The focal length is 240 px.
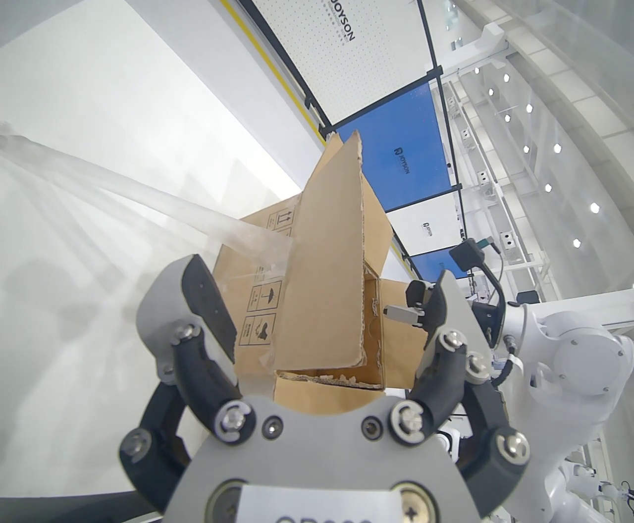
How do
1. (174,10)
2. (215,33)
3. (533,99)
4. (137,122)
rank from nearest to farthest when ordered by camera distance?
1. (137,122)
2. (174,10)
3. (215,33)
4. (533,99)

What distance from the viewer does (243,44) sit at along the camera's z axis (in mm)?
1578

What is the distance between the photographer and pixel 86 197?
0.249 meters

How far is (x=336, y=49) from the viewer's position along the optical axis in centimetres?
179.5

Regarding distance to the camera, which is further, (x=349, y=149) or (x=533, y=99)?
(x=533, y=99)

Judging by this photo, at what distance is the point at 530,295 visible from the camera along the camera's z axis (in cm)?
591.0

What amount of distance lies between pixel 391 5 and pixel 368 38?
0.246 meters

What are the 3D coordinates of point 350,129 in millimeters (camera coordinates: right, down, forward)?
(272, -1342, 2375)

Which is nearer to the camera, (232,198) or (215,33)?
(232,198)

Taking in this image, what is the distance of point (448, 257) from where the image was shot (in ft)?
13.886

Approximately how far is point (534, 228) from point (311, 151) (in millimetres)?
6893

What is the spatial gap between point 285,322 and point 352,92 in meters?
2.433

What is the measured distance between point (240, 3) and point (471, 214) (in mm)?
6529

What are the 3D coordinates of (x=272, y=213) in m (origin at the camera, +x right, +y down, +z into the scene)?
(-0.075, -0.072, 0.349)

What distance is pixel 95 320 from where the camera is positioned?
23.6 cm

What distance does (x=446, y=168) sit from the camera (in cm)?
263.3

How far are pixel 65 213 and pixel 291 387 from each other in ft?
0.974

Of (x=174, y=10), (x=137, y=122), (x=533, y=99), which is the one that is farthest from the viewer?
(x=533, y=99)

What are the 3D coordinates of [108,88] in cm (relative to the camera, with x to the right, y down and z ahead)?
(-28.1, -22.5, 28.3)

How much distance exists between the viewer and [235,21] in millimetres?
1531

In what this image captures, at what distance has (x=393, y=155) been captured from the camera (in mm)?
2575

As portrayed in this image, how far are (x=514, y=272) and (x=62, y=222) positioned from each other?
27.322 ft

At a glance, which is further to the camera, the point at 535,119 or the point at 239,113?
the point at 535,119
